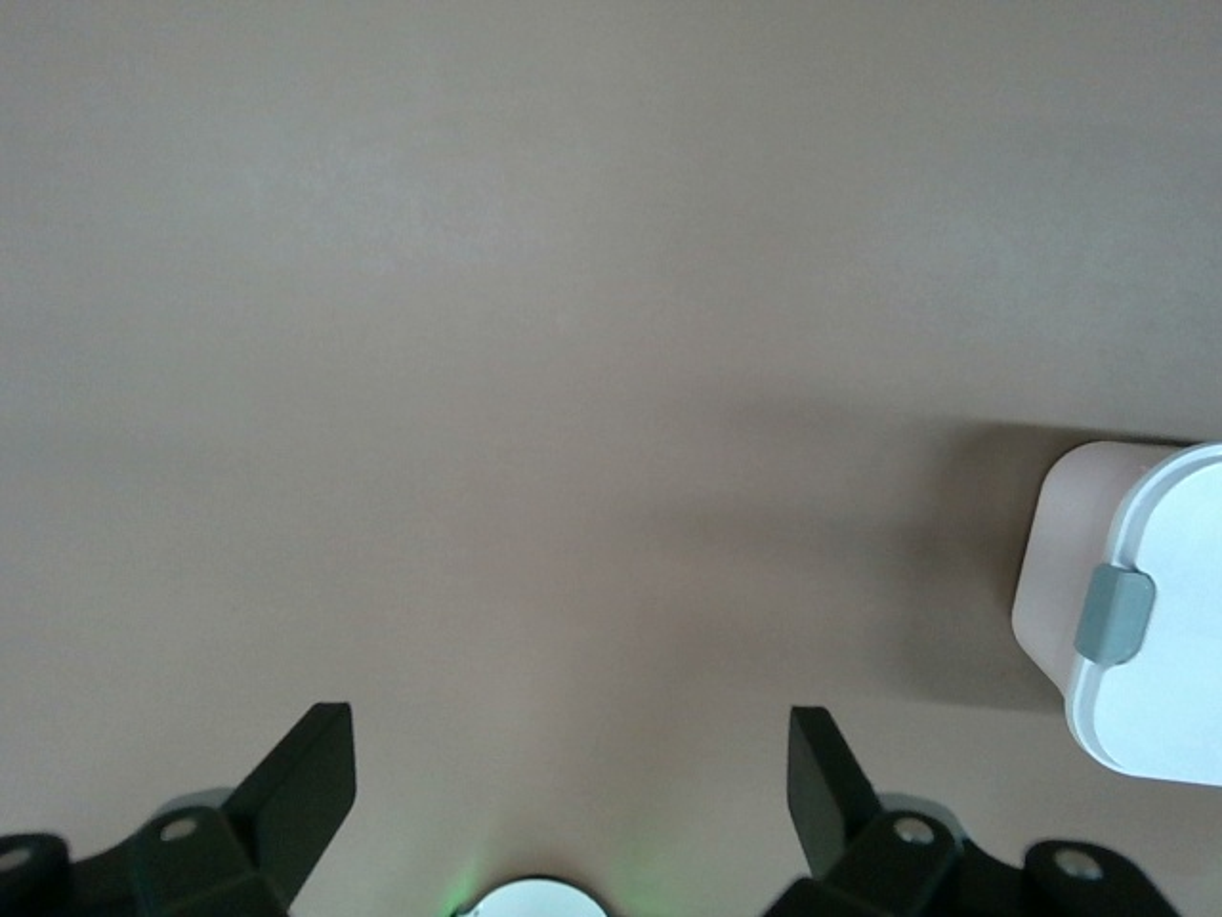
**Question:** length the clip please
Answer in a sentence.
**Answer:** The maximum extent of the clip is roughly 6.7 cm.

